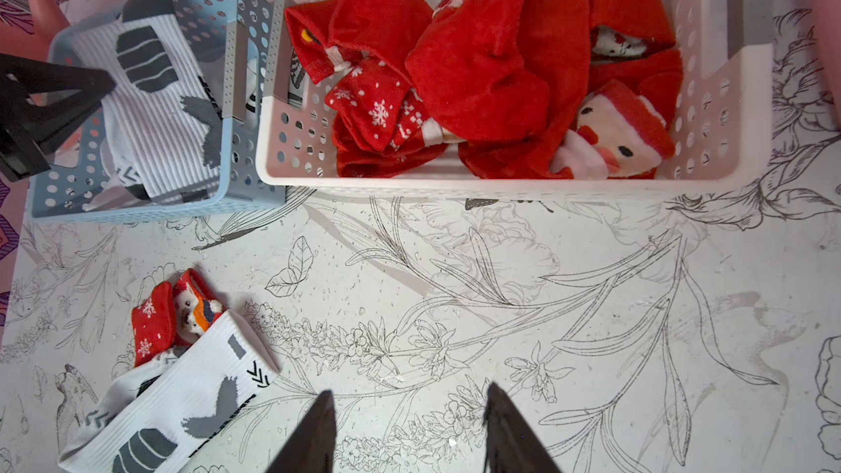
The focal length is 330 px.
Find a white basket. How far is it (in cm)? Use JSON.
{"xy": [721, 127], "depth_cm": 16.4}
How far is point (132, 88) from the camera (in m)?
0.311
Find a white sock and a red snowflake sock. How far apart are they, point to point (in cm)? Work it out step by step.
White sock: pixel (138, 453), depth ≈ 32.1 cm
Red snowflake sock: pixel (154, 316), depth ≈ 36.0 cm
Gap across the image ≈ 11.5 cm
Depth gap = 36.0 - 32.1 = 3.9 cm
Distance = √(gap across the image² + depth gap²) = √(11.5² + 3.9²) = 12.1 cm
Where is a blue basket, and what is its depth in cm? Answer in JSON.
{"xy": [243, 16], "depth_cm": 28.3}
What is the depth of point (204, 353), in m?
0.326
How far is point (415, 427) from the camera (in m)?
0.270
